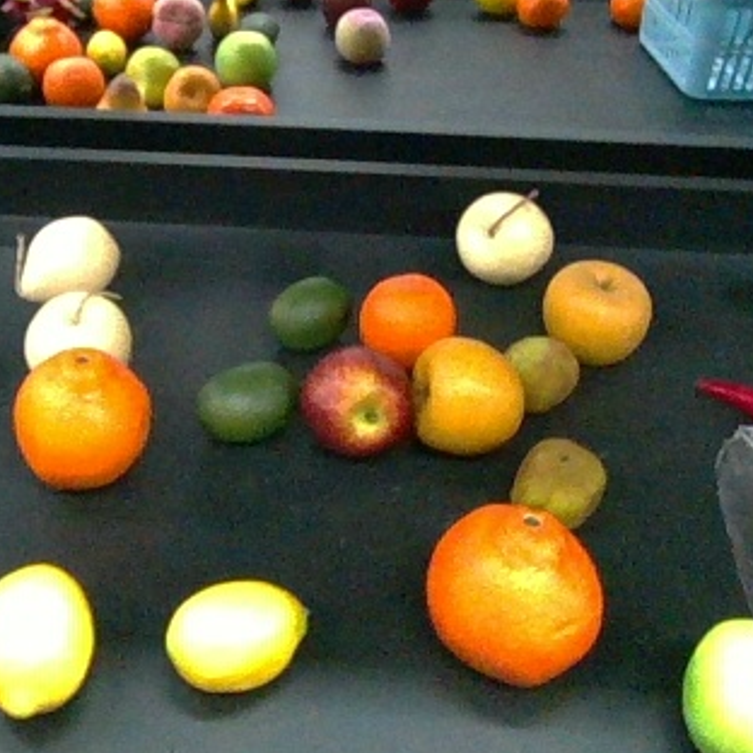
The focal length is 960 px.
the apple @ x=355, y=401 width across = 7.8 centimeters
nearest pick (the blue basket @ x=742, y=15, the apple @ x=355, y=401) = The apple
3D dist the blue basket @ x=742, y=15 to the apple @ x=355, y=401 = 87.1 centimeters
